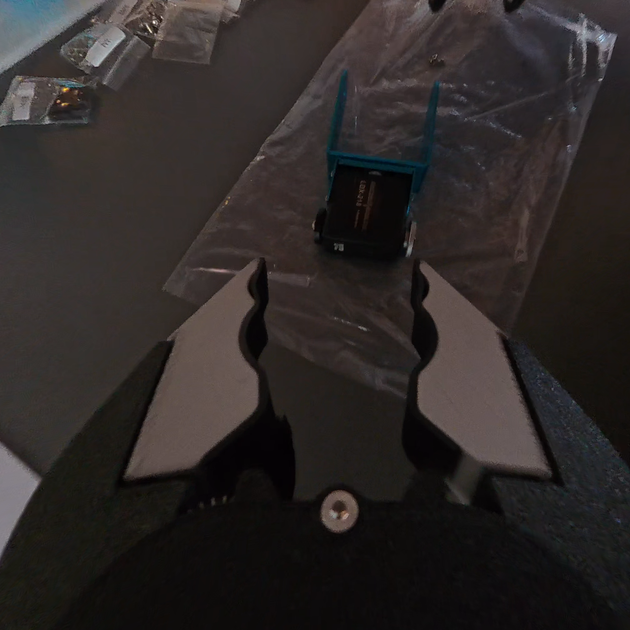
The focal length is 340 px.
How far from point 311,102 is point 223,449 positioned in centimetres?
22.2

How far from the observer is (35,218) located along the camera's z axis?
207 mm

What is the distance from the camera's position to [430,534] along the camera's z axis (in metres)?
0.050

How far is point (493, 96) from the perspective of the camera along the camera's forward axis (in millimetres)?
203

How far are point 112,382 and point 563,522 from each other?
187 mm

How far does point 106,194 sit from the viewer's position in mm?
208

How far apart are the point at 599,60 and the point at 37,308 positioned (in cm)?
38.3

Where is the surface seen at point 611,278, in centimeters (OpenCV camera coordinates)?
(16.0, -2.0, 16.6)

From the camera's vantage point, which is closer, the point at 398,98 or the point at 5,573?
the point at 5,573

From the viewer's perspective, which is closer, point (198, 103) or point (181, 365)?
point (181, 365)

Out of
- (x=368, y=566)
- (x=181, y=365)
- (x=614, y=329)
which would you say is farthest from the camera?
(x=614, y=329)

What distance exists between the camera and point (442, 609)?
0.043m

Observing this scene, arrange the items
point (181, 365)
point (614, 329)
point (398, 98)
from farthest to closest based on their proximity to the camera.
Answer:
point (398, 98), point (614, 329), point (181, 365)

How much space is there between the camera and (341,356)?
0.170 metres

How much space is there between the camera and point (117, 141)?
0.217m

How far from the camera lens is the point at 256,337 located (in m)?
0.105

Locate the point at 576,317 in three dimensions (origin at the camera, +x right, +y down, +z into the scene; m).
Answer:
(0.136, 0.001, 0.163)

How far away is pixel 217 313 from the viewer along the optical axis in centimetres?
10.3

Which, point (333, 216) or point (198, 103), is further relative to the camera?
point (198, 103)

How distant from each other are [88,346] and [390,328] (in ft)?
0.507

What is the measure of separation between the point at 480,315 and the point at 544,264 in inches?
4.39

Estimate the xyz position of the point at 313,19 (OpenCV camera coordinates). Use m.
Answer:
(-0.001, -0.218, 0.233)

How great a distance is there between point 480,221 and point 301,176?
0.357 ft
